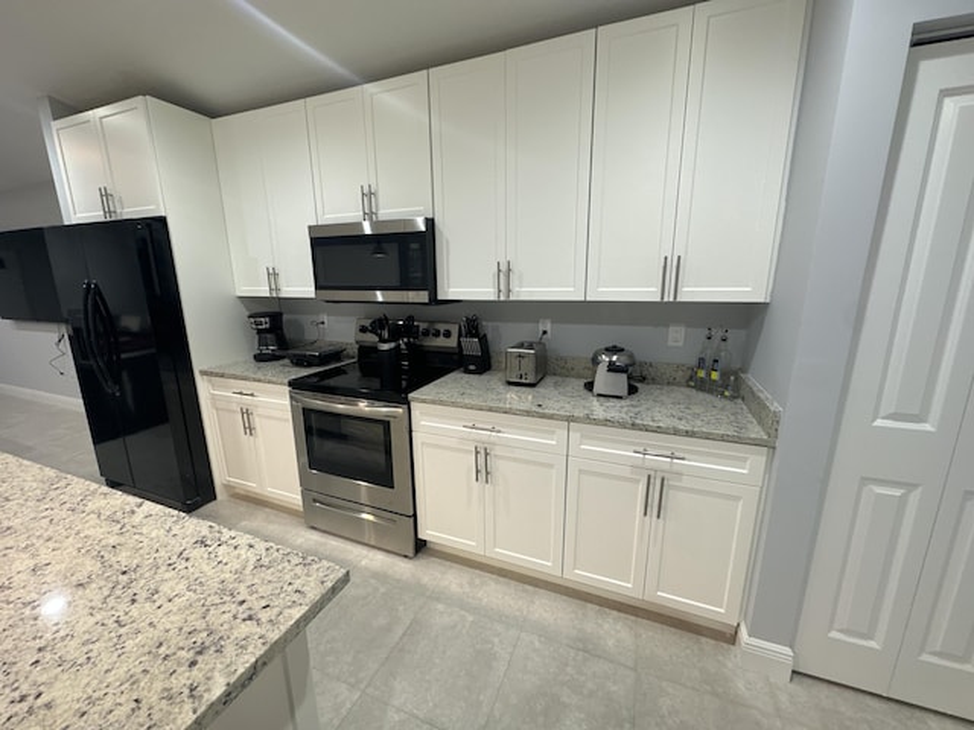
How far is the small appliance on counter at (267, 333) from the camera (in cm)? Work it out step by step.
Endpoints: (264, 311), (272, 361)
Actual size ~ 35.3 cm
Apparent size = sqrt((272 - 264)**2 + (361 - 311)**2) = 51 px
Focal length ~ 400 px
Depth = focal length * actual size / apparent size = 400 * 35.3 / 51 = 276.9 cm
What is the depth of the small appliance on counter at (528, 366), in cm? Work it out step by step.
Endpoints: (525, 340), (525, 386)
Actual size ~ 23.6 cm
Apparent size = 386 - 340 = 46 px
Depth = focal length * actual size / apparent size = 400 * 23.6 / 46 = 205.2 cm
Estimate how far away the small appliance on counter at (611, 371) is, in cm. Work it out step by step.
Endpoints: (612, 344), (612, 398)
Actual size ~ 25.1 cm
Apparent size = 398 - 344 = 54 px
Depth = focal length * actual size / apparent size = 400 * 25.1 / 54 = 185.9 cm
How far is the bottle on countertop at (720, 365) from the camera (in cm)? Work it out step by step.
Endpoints: (723, 329), (718, 393)
Actual size ~ 31.4 cm
Apparent size = sqrt((723 - 718)**2 + (393 - 329)**2) = 64 px
Depth = focal length * actual size / apparent size = 400 * 31.4 / 64 = 196.2 cm
